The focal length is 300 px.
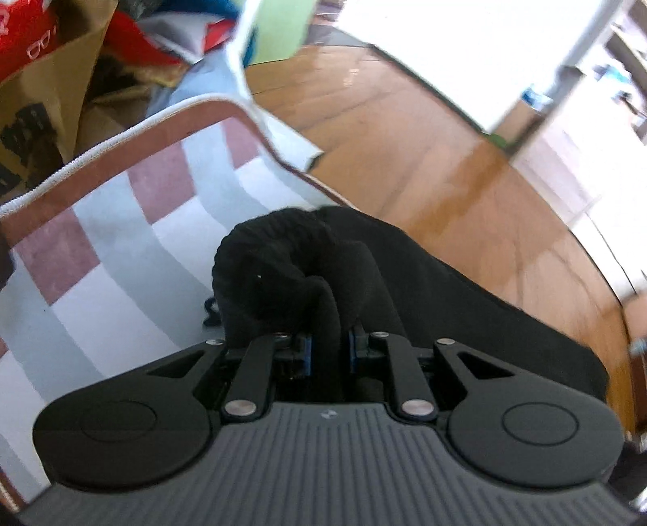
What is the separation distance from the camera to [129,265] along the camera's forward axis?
26.0 centimetres

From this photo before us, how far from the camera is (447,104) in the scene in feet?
4.016

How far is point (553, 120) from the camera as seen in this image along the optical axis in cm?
92.2

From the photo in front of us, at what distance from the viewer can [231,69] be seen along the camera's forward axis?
0.359m

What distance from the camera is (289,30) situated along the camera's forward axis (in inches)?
24.12

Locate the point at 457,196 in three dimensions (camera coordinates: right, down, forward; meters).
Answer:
(0.313, -0.146, 0.668)

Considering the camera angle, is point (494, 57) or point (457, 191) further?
point (494, 57)

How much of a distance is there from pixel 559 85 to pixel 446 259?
131.6cm

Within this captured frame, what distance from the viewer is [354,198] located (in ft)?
1.591

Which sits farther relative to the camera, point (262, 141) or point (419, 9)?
point (419, 9)

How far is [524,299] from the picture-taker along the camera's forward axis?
557 mm

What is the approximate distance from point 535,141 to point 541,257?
2.127ft

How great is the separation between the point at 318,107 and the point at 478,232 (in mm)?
456

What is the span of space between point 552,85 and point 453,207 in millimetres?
1151

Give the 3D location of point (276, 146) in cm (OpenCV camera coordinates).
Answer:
(-7.6, -16.5, 42.2)

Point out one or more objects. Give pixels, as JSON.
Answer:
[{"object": "mat", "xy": [134, 226]}, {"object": "garment", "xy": [425, 283]}]

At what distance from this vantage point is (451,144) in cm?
88.0

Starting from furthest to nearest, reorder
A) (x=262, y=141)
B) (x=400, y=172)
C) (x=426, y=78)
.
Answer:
(x=426, y=78) > (x=400, y=172) > (x=262, y=141)
